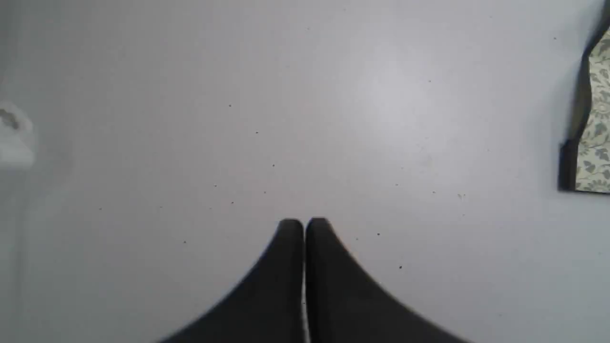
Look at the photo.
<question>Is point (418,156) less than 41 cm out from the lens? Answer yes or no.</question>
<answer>yes</answer>
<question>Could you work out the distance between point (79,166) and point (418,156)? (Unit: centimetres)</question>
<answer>20.1</answer>
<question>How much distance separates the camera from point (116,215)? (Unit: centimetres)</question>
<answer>24.9</answer>
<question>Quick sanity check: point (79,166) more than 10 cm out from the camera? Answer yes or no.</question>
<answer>yes</answer>
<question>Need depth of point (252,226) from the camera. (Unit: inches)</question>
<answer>9.9</answer>
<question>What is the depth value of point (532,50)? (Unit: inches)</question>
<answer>10.8</answer>
